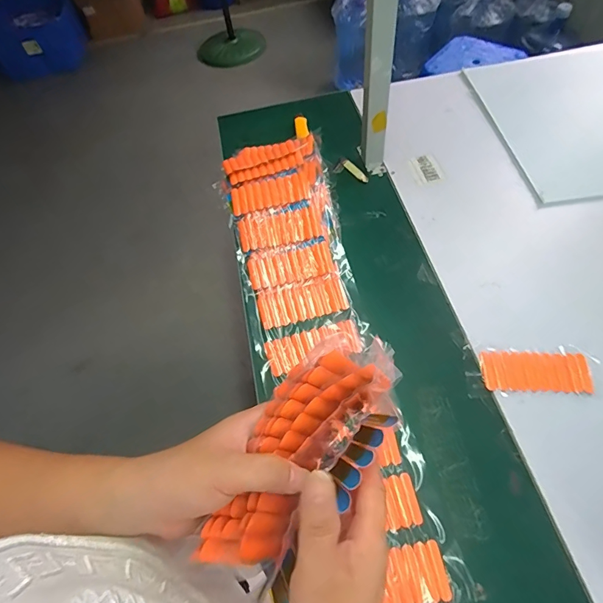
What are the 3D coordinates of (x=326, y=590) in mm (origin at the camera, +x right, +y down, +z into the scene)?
(14, 162, 231)

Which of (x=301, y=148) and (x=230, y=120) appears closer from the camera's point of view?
(x=301, y=148)

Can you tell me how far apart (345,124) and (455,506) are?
86.6 cm

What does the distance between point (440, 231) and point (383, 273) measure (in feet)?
0.541

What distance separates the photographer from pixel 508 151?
0.902 metres

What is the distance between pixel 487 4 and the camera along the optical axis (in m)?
1.932

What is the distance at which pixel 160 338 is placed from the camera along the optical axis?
1910mm

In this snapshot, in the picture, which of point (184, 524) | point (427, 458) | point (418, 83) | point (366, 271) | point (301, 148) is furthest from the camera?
point (418, 83)

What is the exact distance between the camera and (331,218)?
0.801m

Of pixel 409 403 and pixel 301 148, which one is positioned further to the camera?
pixel 301 148

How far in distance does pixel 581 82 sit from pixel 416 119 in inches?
17.02

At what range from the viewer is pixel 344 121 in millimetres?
1039

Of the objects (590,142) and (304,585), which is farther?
(590,142)

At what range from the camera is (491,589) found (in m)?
0.494

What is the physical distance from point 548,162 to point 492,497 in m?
0.700

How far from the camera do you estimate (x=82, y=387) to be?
1916 mm

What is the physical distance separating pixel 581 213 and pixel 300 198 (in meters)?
0.549

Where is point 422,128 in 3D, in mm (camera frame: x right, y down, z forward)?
(281, -401, 958)

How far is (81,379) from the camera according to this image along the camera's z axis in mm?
1917

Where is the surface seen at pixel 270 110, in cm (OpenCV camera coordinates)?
(-8.1, -49.5, 107.1)

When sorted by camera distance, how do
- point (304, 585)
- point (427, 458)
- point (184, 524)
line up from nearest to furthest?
point (304, 585)
point (184, 524)
point (427, 458)

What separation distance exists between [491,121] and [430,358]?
0.646 meters

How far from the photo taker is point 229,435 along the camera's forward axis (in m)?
0.293
